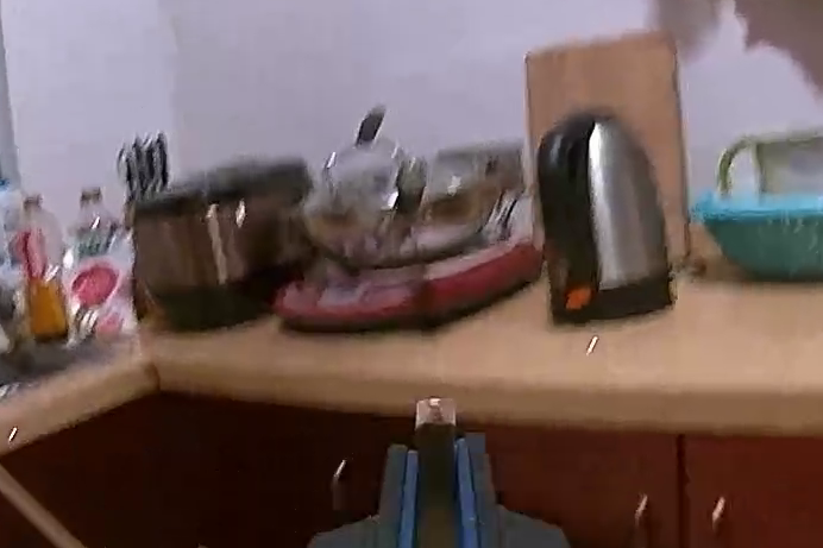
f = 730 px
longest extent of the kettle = 22.5 cm.
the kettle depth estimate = 76.7 cm.
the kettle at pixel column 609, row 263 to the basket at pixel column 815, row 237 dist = 24.9 cm.
